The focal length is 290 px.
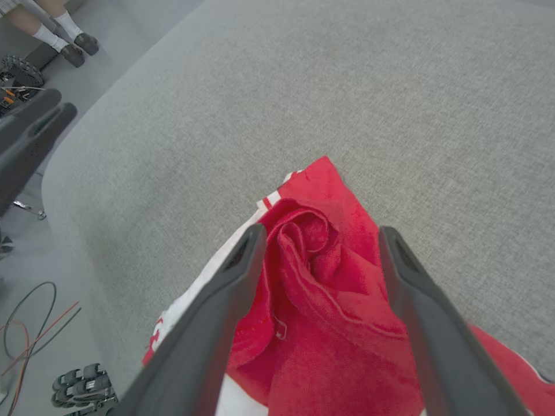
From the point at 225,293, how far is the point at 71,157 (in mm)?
453

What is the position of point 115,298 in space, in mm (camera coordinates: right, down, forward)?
(-149, 84, 277)

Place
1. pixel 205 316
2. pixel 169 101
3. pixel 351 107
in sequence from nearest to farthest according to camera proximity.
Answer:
1. pixel 205 316
2. pixel 351 107
3. pixel 169 101

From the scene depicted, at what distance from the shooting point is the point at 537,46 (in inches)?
7.34

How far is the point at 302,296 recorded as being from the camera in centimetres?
13.7

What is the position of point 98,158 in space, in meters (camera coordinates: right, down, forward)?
(-0.228, -0.063, 0.384)

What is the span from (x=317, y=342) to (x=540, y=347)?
10.8 cm

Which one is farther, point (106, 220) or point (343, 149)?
point (106, 220)

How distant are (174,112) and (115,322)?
22.7 cm

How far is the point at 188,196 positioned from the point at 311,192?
13.5 centimetres

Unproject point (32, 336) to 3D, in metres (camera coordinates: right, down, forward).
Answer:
(-0.753, 0.396, 0.921)

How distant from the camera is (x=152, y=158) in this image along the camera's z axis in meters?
0.32

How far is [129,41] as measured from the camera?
5.584 feet

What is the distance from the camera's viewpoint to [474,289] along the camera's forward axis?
0.14m

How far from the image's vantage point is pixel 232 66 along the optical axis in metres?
0.33

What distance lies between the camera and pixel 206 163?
27.7 centimetres

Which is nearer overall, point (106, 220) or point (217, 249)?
point (217, 249)

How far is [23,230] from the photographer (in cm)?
123.5

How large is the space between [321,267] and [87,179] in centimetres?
35.2

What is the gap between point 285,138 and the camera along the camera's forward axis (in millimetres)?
243

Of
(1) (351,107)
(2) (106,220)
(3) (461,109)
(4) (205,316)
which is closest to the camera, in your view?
(4) (205,316)

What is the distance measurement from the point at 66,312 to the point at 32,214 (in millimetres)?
609

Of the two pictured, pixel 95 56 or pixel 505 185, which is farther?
pixel 95 56
